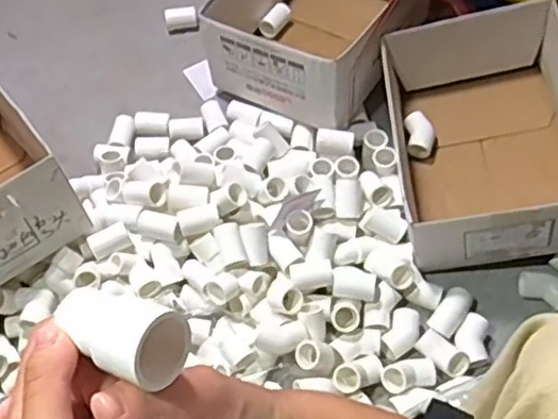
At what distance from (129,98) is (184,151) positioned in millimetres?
136

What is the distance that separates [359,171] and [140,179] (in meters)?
0.29

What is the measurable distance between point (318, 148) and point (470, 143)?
0.691ft

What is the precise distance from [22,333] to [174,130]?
1.132 feet

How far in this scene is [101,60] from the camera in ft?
3.55

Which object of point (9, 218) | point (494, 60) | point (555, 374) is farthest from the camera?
point (494, 60)

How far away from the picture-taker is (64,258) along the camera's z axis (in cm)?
82.3

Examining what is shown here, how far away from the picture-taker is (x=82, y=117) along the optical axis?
3.306 feet

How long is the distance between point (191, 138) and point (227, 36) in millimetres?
150

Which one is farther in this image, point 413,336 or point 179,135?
point 179,135

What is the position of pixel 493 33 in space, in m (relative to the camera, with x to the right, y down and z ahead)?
(0.285, -0.235, 0.952)

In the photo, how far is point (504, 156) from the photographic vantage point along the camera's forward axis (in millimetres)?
955

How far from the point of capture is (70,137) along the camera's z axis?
3.277ft

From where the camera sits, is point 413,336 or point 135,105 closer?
point 413,336

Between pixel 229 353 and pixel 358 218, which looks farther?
pixel 358 218

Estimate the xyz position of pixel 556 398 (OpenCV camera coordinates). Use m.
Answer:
(0.143, 0.098, 0.369)

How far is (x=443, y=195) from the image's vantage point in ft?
3.06

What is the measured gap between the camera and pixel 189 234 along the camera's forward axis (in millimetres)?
832

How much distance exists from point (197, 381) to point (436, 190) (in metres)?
0.70

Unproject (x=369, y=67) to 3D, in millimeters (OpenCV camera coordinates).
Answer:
(117, -185, 923)

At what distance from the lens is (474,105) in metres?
0.99

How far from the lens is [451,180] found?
94.7 cm

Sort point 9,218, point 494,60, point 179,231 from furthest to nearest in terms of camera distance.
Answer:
point 494,60 > point 179,231 > point 9,218
